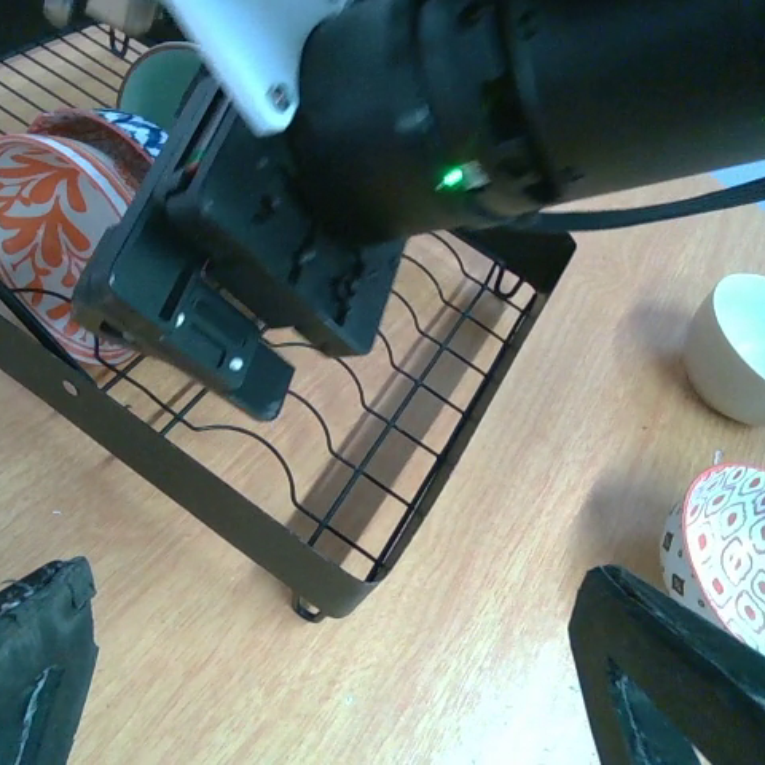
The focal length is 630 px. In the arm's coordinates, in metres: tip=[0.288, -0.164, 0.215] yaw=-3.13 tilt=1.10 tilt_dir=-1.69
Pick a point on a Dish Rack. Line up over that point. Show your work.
Dish Rack: at (64, 388)
Going straight down, the gripper lands at: (215, 745)
Error right in the image ≈ -0.087 m
Error up in the image ≈ 0.129 m
Image right, in the arm's axes = (cos(yaw), sin(yaw)) = (cos(-3.13), sin(-3.13)) = (-1.000, -0.012)
Image up, in the arm's axes = (-sin(yaw), cos(yaw)) = (0.012, -1.000)
Move = error right × image right + error up × image up = -0.087 × (-1.000, -0.012) + 0.129 × (0.012, -1.000) = (0.089, -0.128) m
Target = tip + move = (0.288, -0.164) + (0.089, -0.128) = (0.377, -0.292) m
Length of the move = √(0.089² + (-0.128)²) = 0.156 m
Lined up already (within 0.02 m)? 0.156 ≥ 0.02, so no
